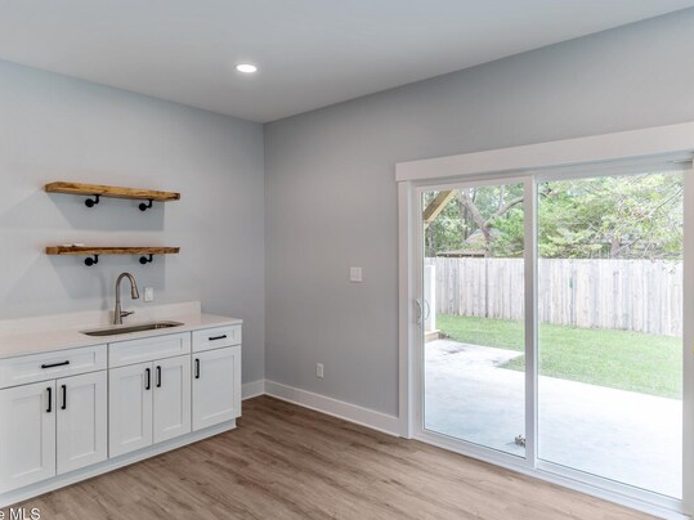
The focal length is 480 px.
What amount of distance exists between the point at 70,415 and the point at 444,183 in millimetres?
2860

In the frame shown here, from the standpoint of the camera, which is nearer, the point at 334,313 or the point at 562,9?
the point at 562,9

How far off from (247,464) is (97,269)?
5.89 ft

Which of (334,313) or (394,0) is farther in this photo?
(334,313)

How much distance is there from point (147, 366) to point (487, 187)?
259 cm

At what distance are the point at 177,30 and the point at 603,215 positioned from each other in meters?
2.68

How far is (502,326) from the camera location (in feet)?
10.7

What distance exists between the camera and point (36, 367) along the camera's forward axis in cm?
268

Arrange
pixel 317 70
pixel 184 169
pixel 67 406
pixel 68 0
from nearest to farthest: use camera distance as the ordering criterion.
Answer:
1. pixel 68 0
2. pixel 67 406
3. pixel 317 70
4. pixel 184 169

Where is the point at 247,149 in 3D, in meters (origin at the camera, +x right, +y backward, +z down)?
(-0.95, -4.58, -1.05)

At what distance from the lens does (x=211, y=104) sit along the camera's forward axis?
4.06m

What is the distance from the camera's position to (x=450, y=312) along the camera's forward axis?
3.51m

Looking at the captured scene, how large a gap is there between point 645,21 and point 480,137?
104 centimetres

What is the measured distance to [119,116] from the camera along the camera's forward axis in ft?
12.0

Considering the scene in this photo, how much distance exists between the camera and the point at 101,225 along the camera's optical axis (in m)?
3.55

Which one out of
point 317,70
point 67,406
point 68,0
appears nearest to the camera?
point 68,0

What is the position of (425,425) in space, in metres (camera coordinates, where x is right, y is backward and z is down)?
(0.59, -3.62, 1.25)

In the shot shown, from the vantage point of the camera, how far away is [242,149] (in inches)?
179

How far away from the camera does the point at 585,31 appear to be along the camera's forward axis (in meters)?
2.75

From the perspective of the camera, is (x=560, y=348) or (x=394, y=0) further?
(x=560, y=348)

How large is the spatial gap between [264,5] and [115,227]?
2.09 metres

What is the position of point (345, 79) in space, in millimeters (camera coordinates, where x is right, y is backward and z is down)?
(-11, -3469, -1301)

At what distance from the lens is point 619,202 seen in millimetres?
2823
